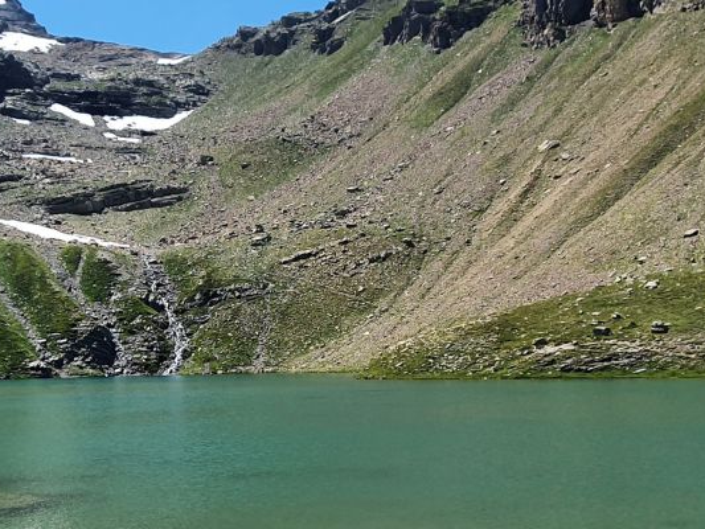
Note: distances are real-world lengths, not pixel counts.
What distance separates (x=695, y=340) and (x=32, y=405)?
40.0m

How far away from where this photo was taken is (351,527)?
2671cm

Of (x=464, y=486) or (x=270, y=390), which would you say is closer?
(x=464, y=486)

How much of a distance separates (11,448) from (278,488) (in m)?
16.4

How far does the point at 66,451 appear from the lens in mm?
43743

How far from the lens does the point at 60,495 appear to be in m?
32.5

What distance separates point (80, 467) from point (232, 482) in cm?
720

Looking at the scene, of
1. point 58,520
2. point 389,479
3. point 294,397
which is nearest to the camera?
point 58,520

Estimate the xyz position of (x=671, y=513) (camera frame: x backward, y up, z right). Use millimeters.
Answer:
(-27107, -5496, 6946)

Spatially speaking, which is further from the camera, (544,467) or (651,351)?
(651,351)

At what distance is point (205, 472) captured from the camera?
36.4 metres

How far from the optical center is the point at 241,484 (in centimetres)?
3370

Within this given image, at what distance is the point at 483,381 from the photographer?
76292 mm

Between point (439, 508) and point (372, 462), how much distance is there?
29.1 feet

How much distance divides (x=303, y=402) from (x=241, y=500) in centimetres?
3317

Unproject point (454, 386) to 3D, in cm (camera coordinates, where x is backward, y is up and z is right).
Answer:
(-7243, -730, 589)

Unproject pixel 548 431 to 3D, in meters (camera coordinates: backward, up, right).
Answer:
(-44.02, -6.03, 6.94)

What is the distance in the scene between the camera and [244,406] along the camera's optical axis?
63.5m

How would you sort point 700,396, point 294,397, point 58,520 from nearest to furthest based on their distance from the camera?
1. point 58,520
2. point 700,396
3. point 294,397

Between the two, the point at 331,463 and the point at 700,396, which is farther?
the point at 700,396

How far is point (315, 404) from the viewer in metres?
62.5

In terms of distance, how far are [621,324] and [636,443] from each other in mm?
41290

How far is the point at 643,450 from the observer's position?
37707 mm
